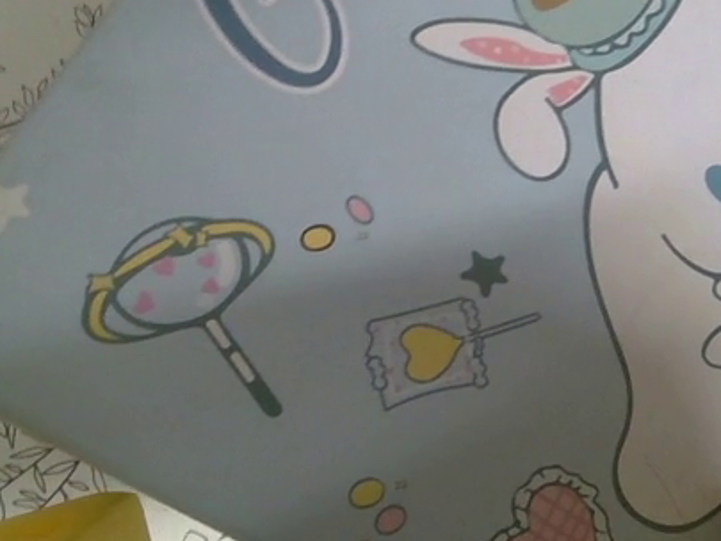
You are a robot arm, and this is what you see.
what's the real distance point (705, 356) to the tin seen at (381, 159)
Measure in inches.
Estimated: 2.0 in.
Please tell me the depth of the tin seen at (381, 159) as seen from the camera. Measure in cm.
Its depth is about 8.6 cm.
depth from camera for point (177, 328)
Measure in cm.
It's 8.0 cm away.
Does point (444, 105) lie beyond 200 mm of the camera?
No.
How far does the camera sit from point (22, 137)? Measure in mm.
Somewhere near 80 mm.
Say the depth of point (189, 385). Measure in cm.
It's 7.9 cm away.
